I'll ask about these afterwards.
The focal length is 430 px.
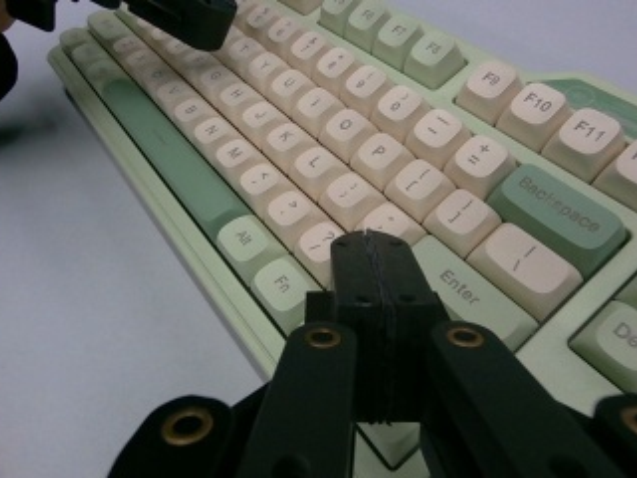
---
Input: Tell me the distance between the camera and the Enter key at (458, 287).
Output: The camera depth at the Enter key at (458, 287) is 4.8 inches.
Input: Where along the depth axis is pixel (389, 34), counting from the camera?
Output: The estimated depth of pixel (389, 34) from the camera is 6.9 inches.
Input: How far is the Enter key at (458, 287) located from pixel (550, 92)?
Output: Going straight from the Enter key at (458, 287) to pixel (550, 92) covers 2.9 inches.
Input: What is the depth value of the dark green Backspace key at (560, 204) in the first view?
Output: The camera sees the dark green Backspace key at (560, 204) in the first view at a depth of 4.9 inches.
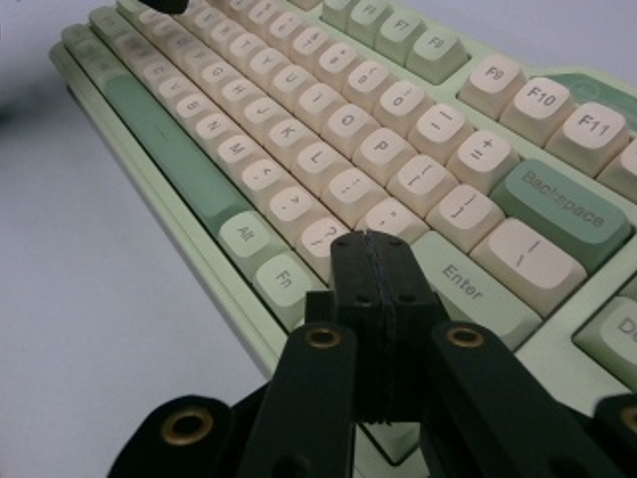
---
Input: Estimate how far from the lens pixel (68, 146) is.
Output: The camera sees pixel (68, 146) at a depth of 9.5 inches.
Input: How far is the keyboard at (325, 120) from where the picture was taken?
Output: Along the camera's viewing axis, the keyboard at (325, 120) is 6.6 inches out.
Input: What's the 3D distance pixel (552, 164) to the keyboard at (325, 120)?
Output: Pixel (552, 164) and the keyboard at (325, 120) are 3.2 inches apart.
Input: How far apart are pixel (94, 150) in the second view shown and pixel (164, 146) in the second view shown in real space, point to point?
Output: The 3D distance between pixel (94, 150) in the second view shown and pixel (164, 146) in the second view shown comes to 3.0 inches.
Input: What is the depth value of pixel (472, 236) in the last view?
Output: The depth of pixel (472, 236) in the last view is 5.0 inches.
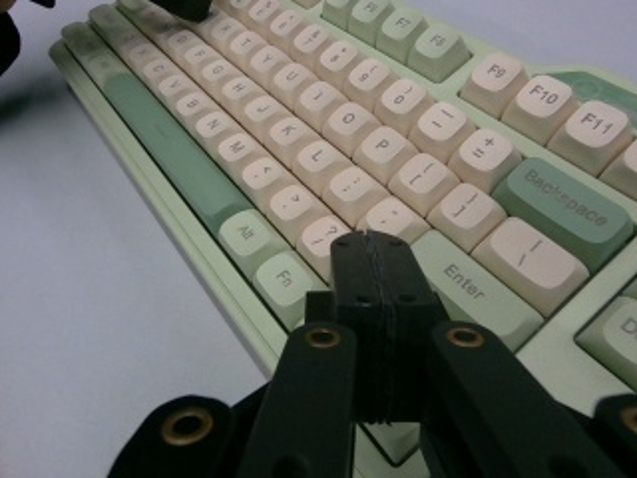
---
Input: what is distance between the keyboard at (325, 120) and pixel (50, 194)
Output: Straight-line distance, the keyboard at (325, 120) to pixel (50, 194): 5.9 inches.
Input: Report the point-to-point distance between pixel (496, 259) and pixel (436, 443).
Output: In the real scene, pixel (496, 259) and pixel (436, 443) are separated by 2.7 inches, point to point.
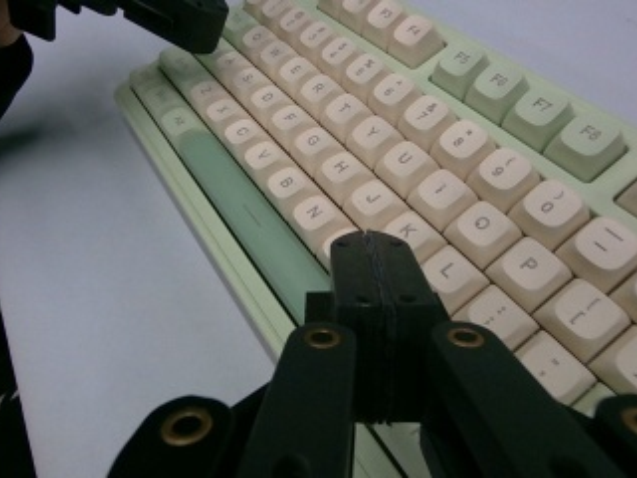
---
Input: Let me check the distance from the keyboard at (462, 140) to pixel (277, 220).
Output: distance from the keyboard at (462, 140) to pixel (277, 220) is roughly 2.8 inches
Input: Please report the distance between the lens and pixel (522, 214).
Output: Pixel (522, 214) is at a depth of 5.3 inches.
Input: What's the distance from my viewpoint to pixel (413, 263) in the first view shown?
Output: The distance between the lens and pixel (413, 263) in the first view shown is 3.6 inches.
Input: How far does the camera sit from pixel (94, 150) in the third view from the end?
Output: Seen from the camera, pixel (94, 150) in the third view from the end lies at a depth of 9.2 inches.
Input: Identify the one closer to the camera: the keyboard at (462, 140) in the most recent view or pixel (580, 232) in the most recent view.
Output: Of the keyboard at (462, 140) in the most recent view and pixel (580, 232) in the most recent view, the lower depth value goes to pixel (580, 232) in the most recent view.
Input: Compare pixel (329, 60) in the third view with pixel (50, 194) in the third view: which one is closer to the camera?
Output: From the camera's viewpoint, the closer of pixel (329, 60) in the third view and pixel (50, 194) in the third view is pixel (329, 60) in the third view.
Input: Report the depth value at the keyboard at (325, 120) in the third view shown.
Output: The estimated depth of the keyboard at (325, 120) in the third view shown from the camera is 6.6 inches.
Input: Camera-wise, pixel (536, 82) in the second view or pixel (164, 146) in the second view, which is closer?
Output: In the comparison between pixel (536, 82) in the second view and pixel (164, 146) in the second view, the closer to the camera is pixel (536, 82) in the second view.
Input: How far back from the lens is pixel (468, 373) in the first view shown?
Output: The camera is separated from pixel (468, 373) in the first view shown by 2.4 inches.
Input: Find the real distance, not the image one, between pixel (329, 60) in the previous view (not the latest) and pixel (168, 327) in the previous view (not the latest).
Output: Straight-line distance, pixel (329, 60) in the previous view (not the latest) to pixel (168, 327) in the previous view (not the latest): 4.9 inches.
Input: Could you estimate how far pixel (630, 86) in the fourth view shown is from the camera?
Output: Pixel (630, 86) in the fourth view shown appears at a camera distance of 7.5 inches.
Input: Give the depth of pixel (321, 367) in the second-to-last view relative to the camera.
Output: Relative to the camera, pixel (321, 367) in the second-to-last view sits at a depth of 2.5 inches.
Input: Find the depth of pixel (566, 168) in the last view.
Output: In camera coordinates, pixel (566, 168) in the last view has a depth of 5.6 inches.
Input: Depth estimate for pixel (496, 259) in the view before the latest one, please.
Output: The z-distance from the camera to pixel (496, 259) in the view before the latest one is 4.8 inches.
